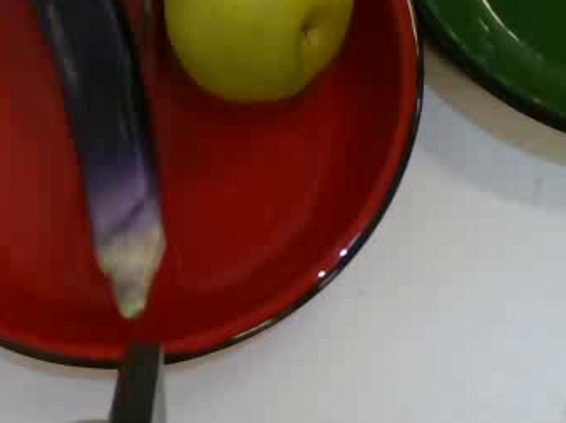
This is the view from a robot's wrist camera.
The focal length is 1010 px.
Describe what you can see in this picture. A red dish with a dark rim sits on a white surface, holding a long purple vegetable and a yellow-green fruit. Part of a green dish shows in the top right corner. A dark gripper part reaches in from the bottom edge.
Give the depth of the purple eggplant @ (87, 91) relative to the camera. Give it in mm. approx. 408 mm
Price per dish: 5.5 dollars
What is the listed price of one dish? 5.5 dollars
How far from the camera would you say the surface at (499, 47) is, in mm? approx. 430 mm
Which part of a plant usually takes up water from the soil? The roots.
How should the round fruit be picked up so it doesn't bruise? Gently, with a light, even grip.
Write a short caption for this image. Colorful produce rests in a red dish beside a green one.
